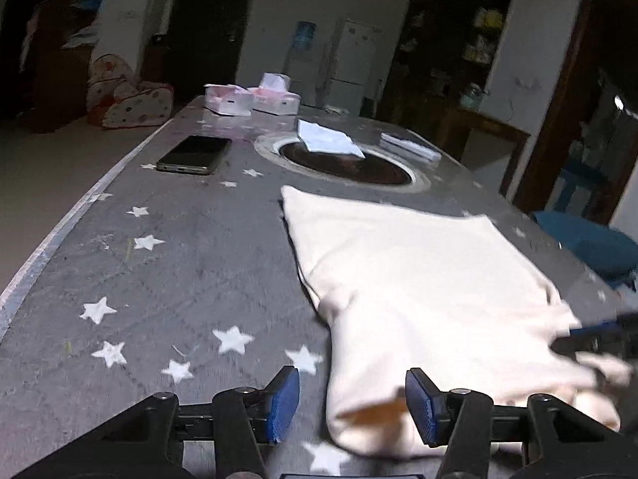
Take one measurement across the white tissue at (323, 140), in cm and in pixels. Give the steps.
Real span ≈ 12.8 cm
Edge pixels: (298, 134), (360, 149)
Span in pixels = sqrt((360 - 298)^2 + (149 - 134)^2) = 64 px
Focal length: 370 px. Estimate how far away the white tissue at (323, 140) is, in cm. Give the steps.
Depth = focal length * real span / span in pixels = 370 * 12.8 / 64 = 74.0 cm
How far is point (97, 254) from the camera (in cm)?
24.6
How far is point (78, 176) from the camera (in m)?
1.81
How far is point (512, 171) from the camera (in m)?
2.60
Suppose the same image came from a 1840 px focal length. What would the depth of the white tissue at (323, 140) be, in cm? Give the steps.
Depth = focal length * real span / span in pixels = 1840 * 12.8 / 64 = 368.0 cm
